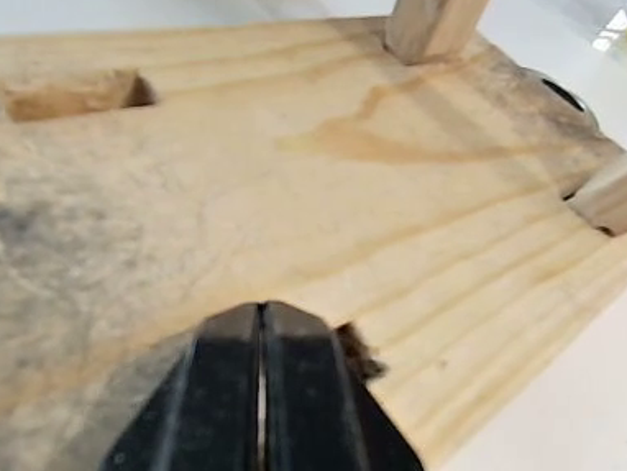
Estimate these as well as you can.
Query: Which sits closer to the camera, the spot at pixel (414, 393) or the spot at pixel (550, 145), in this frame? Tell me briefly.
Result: the spot at pixel (414, 393)
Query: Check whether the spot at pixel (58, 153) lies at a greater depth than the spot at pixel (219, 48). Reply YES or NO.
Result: NO.
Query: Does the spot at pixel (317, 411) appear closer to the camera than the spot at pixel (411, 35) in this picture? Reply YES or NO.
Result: YES.
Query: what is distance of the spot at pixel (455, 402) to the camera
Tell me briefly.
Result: Around 110mm.
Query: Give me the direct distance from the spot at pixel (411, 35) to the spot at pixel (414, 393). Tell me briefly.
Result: Around 145mm.
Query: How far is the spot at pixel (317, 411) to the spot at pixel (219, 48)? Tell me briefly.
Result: Roughly 135mm in a straight line.
